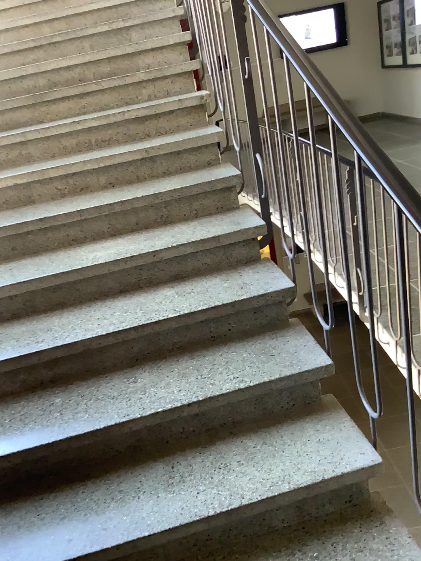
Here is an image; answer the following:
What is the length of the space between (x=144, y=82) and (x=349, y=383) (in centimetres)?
210

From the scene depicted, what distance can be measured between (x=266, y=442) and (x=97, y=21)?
9.97 ft

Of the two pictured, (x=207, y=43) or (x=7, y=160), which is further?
(x=7, y=160)

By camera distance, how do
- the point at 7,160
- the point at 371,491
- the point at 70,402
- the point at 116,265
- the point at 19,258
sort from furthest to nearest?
the point at 7,160, the point at 19,258, the point at 116,265, the point at 70,402, the point at 371,491

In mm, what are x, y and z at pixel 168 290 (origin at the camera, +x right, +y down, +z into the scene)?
(-166, 39, 2063)

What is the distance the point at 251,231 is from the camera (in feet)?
7.04

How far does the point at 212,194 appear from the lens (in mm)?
2342

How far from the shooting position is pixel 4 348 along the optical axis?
183cm

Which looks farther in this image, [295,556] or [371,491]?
[371,491]

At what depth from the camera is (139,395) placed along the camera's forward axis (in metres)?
1.68

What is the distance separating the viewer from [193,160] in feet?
8.43

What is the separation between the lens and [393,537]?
4.58 feet

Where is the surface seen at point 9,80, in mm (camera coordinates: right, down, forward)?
(-1215, -1213, 3160)

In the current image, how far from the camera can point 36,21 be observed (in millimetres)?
3590

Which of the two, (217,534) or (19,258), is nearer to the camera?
(217,534)

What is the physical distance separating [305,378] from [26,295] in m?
1.12

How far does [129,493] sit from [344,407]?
2.40ft

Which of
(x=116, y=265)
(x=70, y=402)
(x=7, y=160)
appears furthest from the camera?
(x=7, y=160)

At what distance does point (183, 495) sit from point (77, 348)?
0.64 m

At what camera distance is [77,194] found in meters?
2.51

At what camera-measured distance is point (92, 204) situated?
2326 millimetres

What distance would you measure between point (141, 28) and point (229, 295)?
2216 mm

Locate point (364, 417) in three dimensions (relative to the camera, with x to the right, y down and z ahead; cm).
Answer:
(47, 42, 159)
